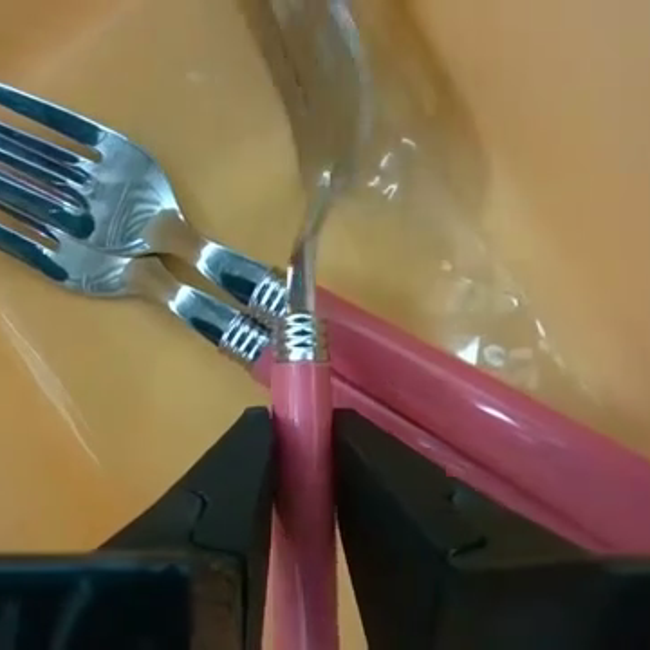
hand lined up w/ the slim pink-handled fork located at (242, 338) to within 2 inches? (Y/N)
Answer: Y
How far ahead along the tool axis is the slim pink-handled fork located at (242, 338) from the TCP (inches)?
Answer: 0.7 inches
